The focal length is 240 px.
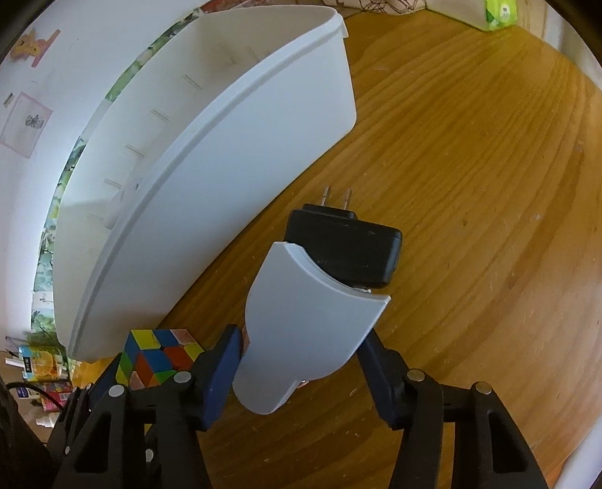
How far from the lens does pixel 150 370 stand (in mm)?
105

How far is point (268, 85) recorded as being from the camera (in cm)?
8.6

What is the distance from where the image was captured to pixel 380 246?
10.8 cm

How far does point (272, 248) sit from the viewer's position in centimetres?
10.3

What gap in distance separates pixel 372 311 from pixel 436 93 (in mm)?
172

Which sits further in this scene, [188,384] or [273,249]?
[273,249]

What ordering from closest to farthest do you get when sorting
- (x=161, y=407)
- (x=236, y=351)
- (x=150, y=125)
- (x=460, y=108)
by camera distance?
(x=161, y=407)
(x=236, y=351)
(x=460, y=108)
(x=150, y=125)

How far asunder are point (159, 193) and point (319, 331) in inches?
3.60

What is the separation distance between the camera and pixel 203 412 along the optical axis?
5.9 centimetres

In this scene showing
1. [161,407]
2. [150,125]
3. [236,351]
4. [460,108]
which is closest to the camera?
[161,407]

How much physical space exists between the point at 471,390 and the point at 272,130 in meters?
0.141

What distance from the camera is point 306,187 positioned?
15.7cm

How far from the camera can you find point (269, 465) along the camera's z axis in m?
0.116

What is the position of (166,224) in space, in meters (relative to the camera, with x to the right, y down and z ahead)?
(-0.068, -0.011, 0.109)

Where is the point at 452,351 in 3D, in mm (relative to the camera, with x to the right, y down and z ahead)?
(81, 55, 101)

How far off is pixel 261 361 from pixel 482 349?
0.384 feet

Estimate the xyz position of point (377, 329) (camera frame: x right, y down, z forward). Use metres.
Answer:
(0.041, 0.045, 0.119)

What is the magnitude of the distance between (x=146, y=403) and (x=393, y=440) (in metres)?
0.128

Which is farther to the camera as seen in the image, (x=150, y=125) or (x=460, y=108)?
(x=150, y=125)

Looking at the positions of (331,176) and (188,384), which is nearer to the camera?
(188,384)

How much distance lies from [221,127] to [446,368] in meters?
0.160

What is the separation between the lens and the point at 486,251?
0.106 m

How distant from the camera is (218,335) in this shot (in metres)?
0.156
